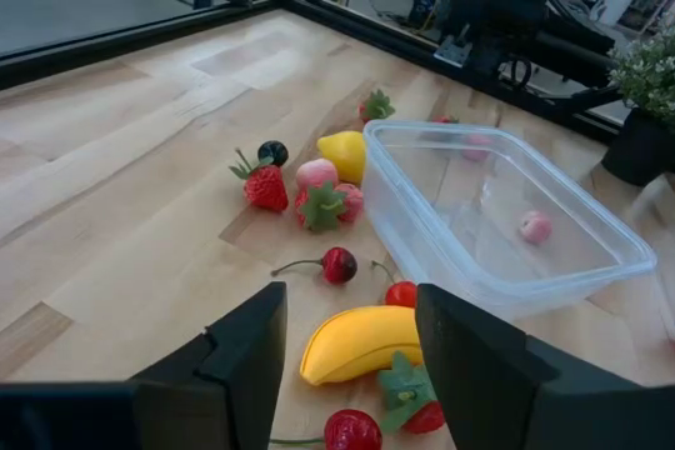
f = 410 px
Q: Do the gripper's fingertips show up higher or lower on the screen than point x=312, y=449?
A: Higher.
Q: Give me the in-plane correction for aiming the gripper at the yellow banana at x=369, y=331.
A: 0.017 m right, 0.064 m down.
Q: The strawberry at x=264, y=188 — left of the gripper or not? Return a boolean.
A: True
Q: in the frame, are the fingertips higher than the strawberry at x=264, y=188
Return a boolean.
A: False.
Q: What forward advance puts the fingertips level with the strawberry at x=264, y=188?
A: 0.166 m.
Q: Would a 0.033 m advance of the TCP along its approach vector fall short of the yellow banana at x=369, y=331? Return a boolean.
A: True
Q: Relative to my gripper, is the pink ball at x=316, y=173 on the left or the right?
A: Left.
